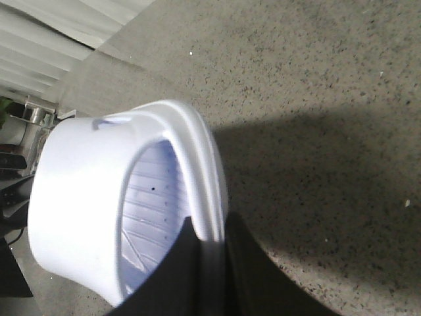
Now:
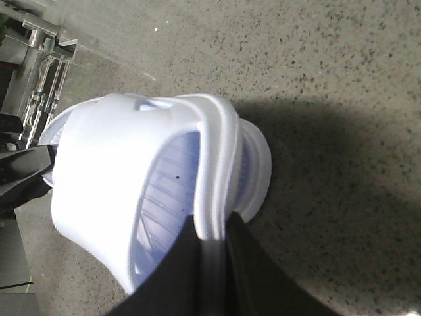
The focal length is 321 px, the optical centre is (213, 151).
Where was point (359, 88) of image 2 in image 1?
[277, 84]
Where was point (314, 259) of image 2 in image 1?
[265, 192]
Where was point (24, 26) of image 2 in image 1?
[26, 106]
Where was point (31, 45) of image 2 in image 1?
[32, 121]
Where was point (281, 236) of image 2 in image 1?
[244, 187]
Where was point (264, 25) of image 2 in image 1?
[219, 63]
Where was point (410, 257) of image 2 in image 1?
[313, 167]
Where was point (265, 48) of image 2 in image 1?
[222, 76]
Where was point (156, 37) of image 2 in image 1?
[144, 90]
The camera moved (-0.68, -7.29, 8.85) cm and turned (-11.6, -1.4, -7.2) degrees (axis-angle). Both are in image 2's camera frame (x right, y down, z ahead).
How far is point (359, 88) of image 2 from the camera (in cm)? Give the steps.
Match in image 1: (277, 84)
Lens distortion: small
Without the rotation = (277, 84) rotated by (11.6, 1.4, 7.2) degrees = (302, 22)
Shift in y = 22 - 88 = -66 px
Pixels from centre = 22 - 151 = -129 px
Depth = (focal length * move down - pixels from centre * move ahead) / shift = (321 * (-7.29) - (-129) * 8.85) / (-66) = (-2340.09 - (-1141.65)) / (-66) = -1198.44 / (-66) = 18.2 cm
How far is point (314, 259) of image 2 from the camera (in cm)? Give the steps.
Match in image 1: (265, 192)
Lens distortion: small
Without the rotation = (265, 192) rotated by (11.6, 1.4, 7.2) degrees = (271, 134)
Shift in y = 134 - 259 = -125 px
Pixels from centre = 134 - 151 = -17 px
Depth = (focal length * move down - pixels from centre * move ahead) / shift = (321 * (-7.29) - (-17) * 8.85) / (-125) = (-2340.09 - (-150.45)) / (-125) = -2189.64 / (-125) = 17.5 cm
